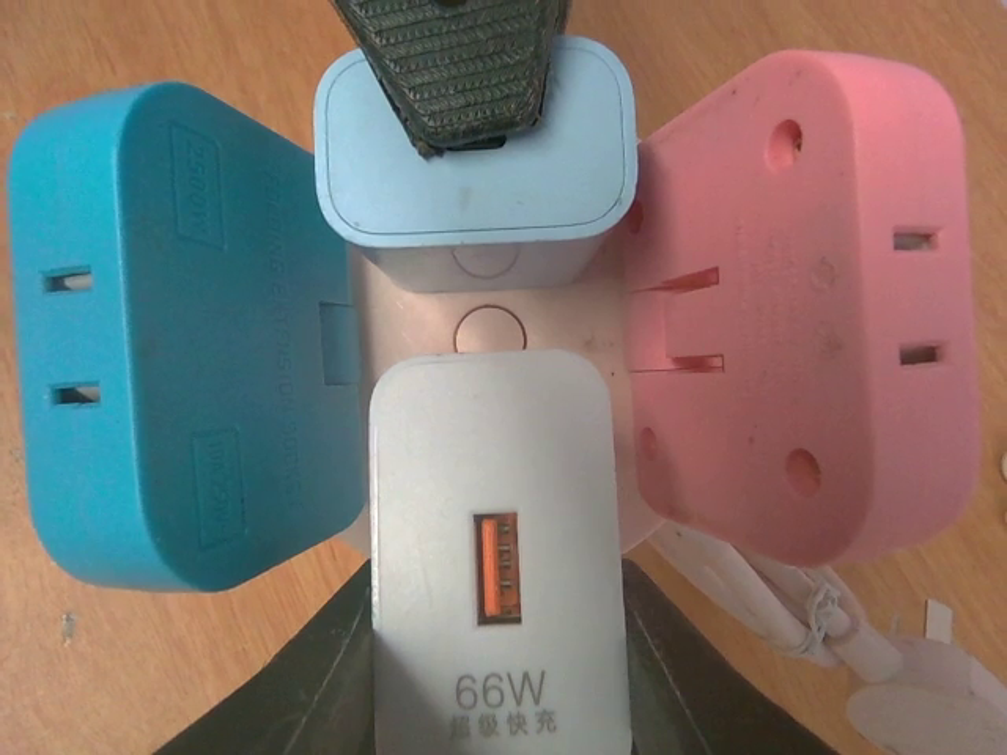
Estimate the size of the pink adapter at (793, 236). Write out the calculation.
Real span: about 6.1 cm
Edge pixels: (783, 53), (812, 563)
Apparent span = sqrt((812 - 783)^2 + (563 - 53)^2) = 511 px
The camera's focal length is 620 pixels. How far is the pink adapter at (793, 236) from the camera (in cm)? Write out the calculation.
Depth = focal length * real span / apparent span = 620 * 6.1 / 511 = 7.4 cm
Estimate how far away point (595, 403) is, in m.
0.074
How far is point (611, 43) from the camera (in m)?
0.321
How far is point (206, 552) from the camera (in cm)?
7.5
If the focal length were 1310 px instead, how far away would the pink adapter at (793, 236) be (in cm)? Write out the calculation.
Depth = focal length * real span / apparent span = 1310 * 6.1 / 511 = 15.6 cm
